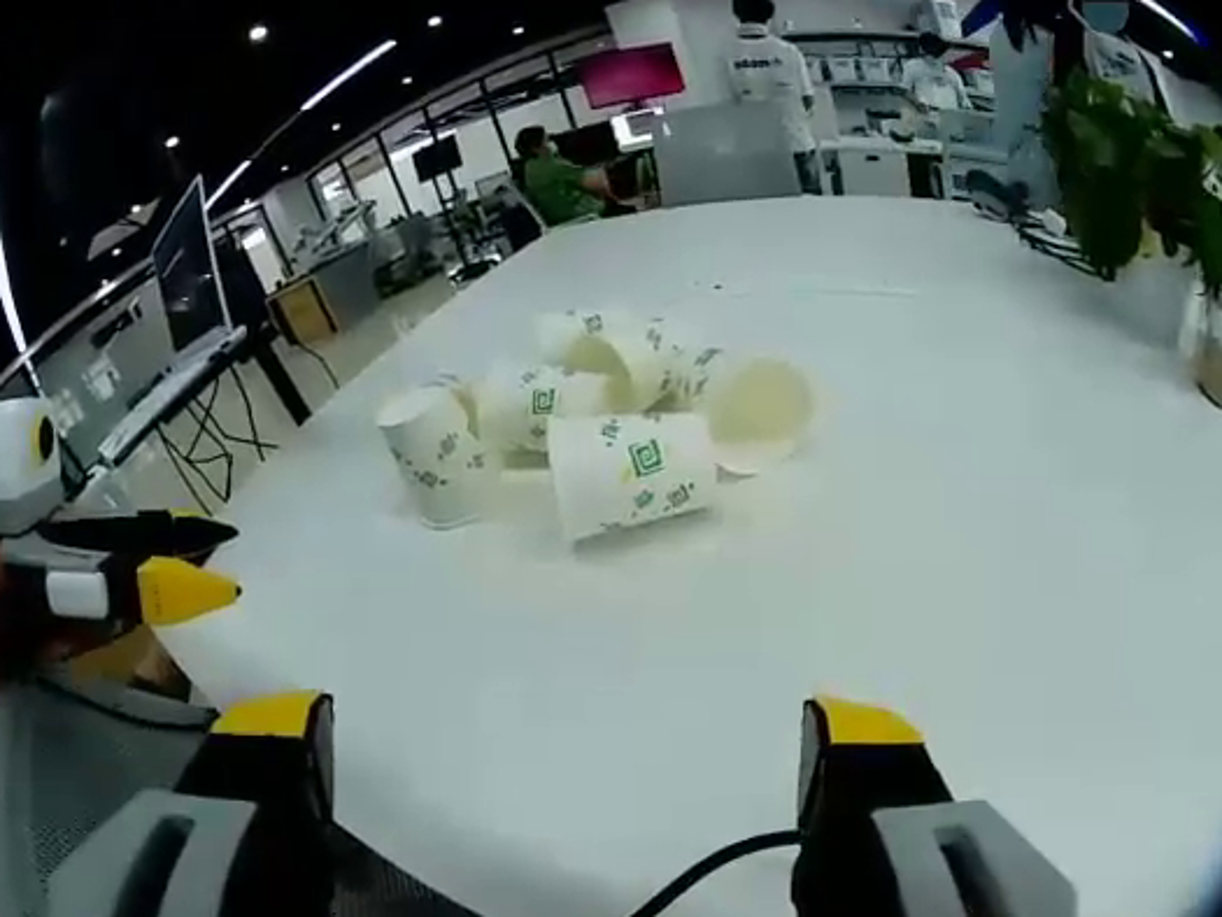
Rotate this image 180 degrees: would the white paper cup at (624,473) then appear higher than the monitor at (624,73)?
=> yes
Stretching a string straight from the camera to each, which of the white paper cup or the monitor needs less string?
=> the white paper cup
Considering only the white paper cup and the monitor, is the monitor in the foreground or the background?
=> the background
